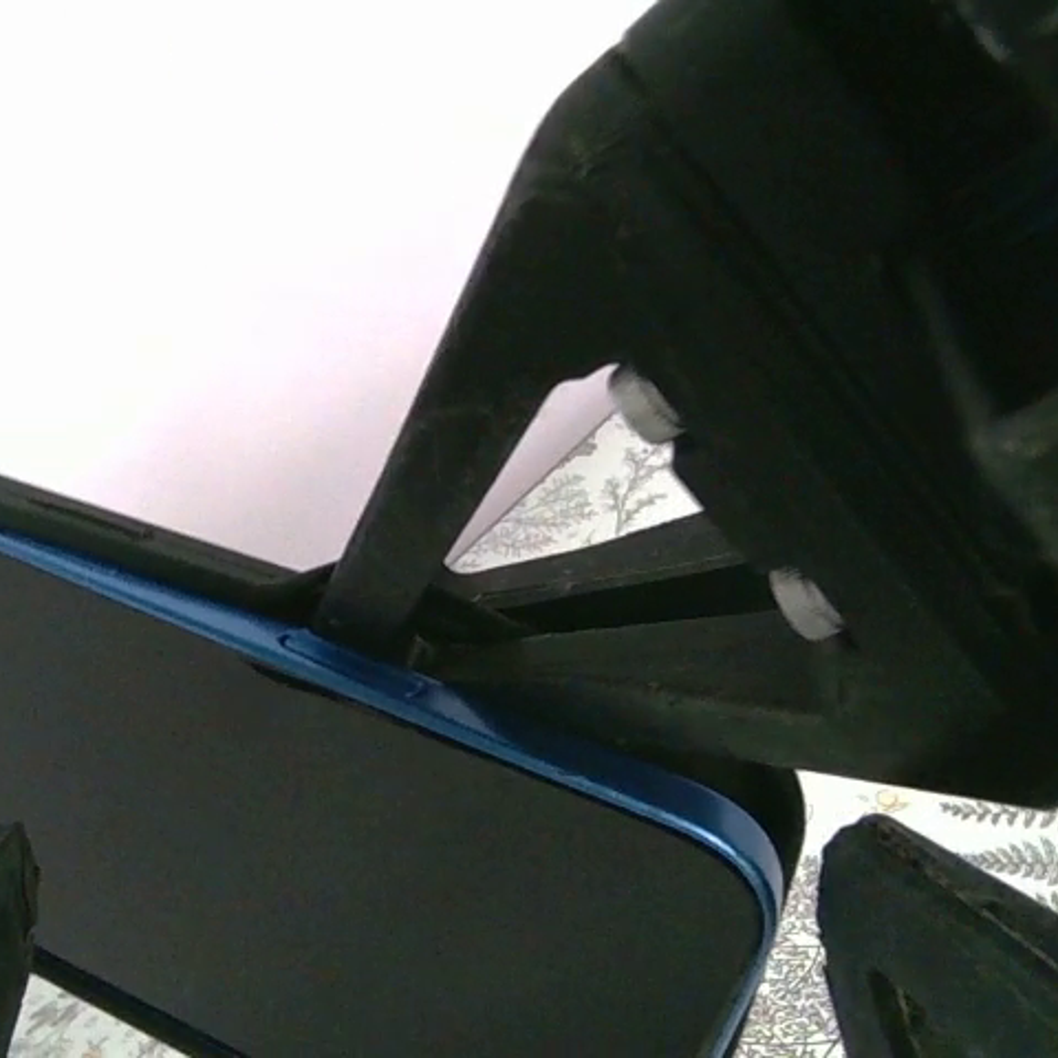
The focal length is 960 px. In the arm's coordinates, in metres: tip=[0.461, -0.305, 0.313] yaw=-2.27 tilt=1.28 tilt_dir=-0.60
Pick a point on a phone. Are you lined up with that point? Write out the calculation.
Phone: at (364, 871)
Where the gripper would land if lowered vertically: (511, 993)
Gap right in the image ≈ -0.015 m
Gap up in the image ≈ 0.012 m
Image right, in the arm's axes = (cos(yaw), sin(yaw)) = (cos(-2.27), sin(-2.27)) = (-0.644, -0.765)
Image up, in the arm's axes = (-sin(yaw), cos(yaw)) = (0.765, -0.644)
Move = gap right × image right + gap up × image up = -0.015 × (-0.644, -0.765) + 0.012 × (0.765, -0.644) = (0.019, 0.004) m
Target = tip + move = (0.461, -0.305) + (0.019, 0.004) = (0.480, -0.301) m
Length of the move = √(0.019² + 0.004²) = 0.019 m
Lined up (within 0.02 m)? 0.019 < 0.02, so yes
